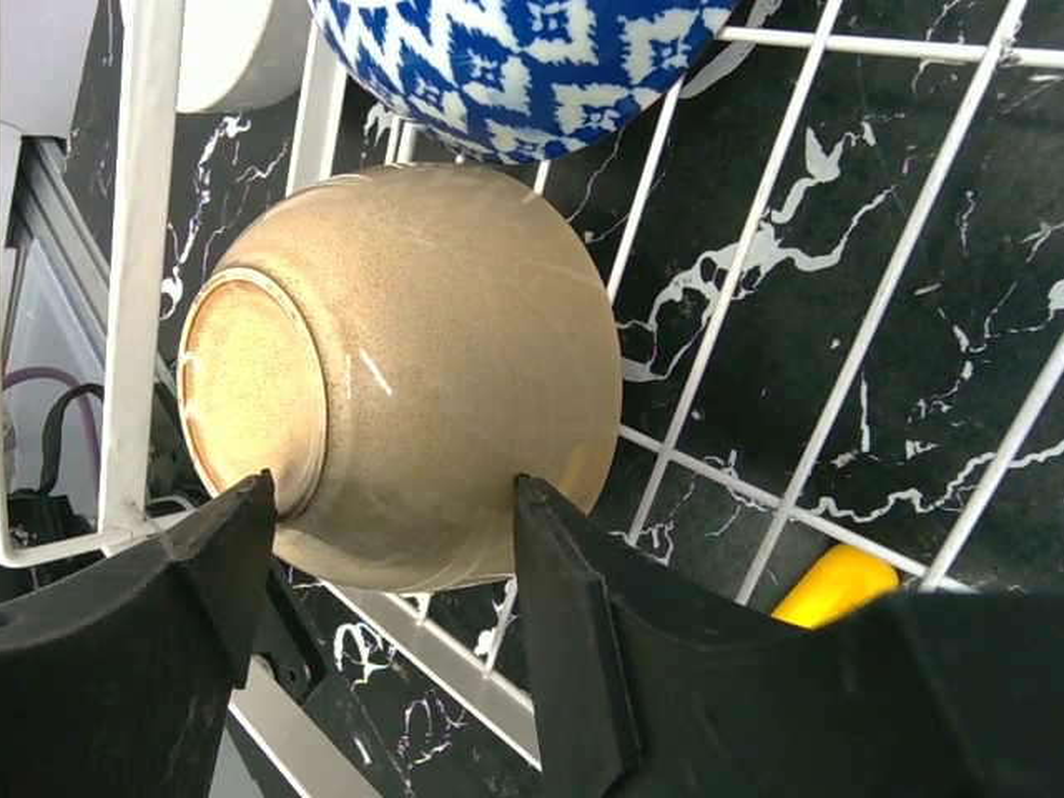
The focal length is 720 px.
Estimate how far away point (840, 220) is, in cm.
16.9
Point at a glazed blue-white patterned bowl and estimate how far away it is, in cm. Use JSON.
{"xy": [521, 75], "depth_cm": 13.8}
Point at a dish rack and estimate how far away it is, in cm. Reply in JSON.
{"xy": [443, 655], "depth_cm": 20.9}
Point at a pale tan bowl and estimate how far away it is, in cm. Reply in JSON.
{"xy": [398, 373], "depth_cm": 14.0}
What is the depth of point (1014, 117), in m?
0.145
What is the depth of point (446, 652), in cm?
21.1
